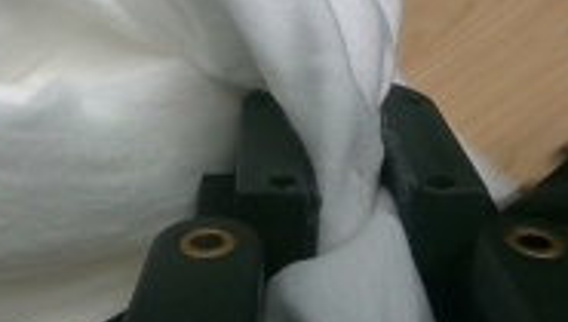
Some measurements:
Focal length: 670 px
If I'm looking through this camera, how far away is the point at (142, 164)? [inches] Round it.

4in

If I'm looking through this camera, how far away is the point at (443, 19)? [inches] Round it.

16in

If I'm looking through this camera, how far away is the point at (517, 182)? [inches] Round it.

12in

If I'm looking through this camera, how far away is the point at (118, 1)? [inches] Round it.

4in

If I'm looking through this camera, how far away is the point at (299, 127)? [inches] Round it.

4in

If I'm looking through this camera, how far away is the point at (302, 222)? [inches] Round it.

3in

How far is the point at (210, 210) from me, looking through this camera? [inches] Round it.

3in

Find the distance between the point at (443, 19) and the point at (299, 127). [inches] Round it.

13in

